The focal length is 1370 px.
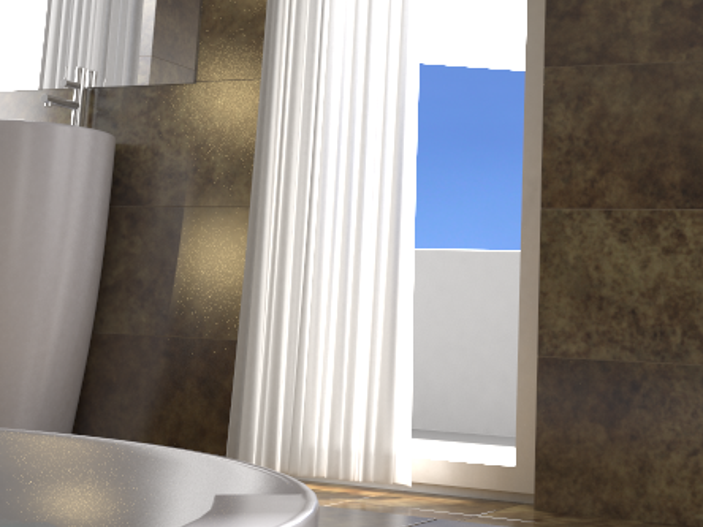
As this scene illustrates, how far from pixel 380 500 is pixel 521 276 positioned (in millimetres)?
650

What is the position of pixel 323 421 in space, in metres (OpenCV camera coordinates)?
(-0.07, 0.39, 3.61)

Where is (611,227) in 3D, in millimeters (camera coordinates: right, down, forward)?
(630, -89, 3327)

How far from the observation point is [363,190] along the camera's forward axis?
3597 millimetres

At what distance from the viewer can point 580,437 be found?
3.34 meters

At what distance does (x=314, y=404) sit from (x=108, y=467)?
1398mm

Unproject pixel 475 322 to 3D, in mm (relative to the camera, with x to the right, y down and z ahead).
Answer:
(557, 252, 6236)

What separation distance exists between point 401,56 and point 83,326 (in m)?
1.14

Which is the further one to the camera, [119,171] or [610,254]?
[119,171]

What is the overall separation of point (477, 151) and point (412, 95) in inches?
586

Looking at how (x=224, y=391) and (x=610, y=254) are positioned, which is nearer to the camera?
(x=610, y=254)

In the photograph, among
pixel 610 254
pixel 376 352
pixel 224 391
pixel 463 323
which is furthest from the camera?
pixel 463 323

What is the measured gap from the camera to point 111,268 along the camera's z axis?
399 centimetres

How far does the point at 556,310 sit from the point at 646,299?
0.23 m

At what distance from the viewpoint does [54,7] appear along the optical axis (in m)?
4.15

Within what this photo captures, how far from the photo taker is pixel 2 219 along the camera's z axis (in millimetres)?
3645

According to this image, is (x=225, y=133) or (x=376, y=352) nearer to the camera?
(x=376, y=352)

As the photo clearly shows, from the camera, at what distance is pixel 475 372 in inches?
245

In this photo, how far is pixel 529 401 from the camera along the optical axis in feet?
11.5

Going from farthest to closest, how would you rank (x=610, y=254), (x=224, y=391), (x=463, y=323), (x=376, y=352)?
1. (x=463, y=323)
2. (x=224, y=391)
3. (x=376, y=352)
4. (x=610, y=254)

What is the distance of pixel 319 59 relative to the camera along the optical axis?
3673 millimetres

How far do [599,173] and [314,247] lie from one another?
2.57 ft

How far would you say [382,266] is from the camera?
11.7ft
